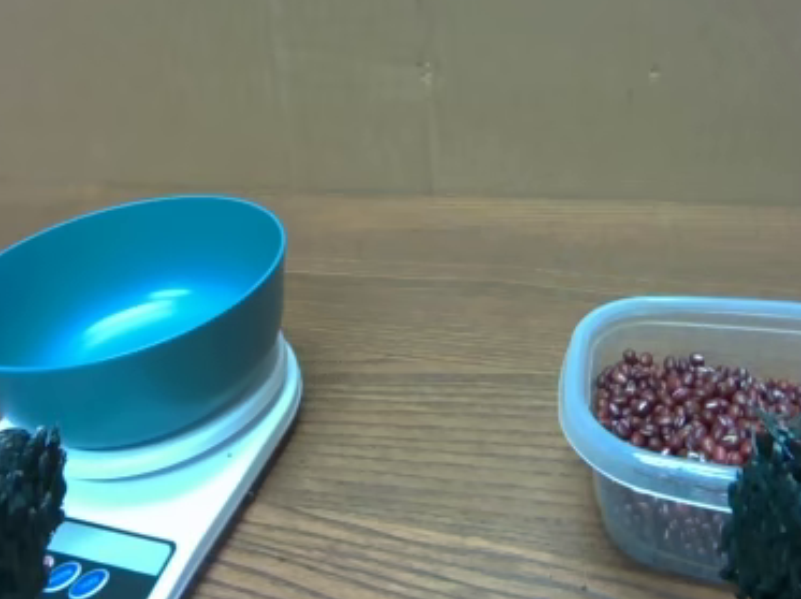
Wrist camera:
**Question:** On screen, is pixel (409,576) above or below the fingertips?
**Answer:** below

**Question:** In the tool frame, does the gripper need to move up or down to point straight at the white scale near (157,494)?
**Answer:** down

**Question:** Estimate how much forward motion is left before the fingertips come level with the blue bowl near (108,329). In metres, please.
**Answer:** 0.271 m

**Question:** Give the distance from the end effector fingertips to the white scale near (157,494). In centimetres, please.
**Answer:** 26.6 cm

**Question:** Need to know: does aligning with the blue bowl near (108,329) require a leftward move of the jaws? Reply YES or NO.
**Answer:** YES

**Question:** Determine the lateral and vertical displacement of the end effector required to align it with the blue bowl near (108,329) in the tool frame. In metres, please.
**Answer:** left by 0.177 m, then down by 0.162 m

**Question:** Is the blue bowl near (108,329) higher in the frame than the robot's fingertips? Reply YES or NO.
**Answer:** YES

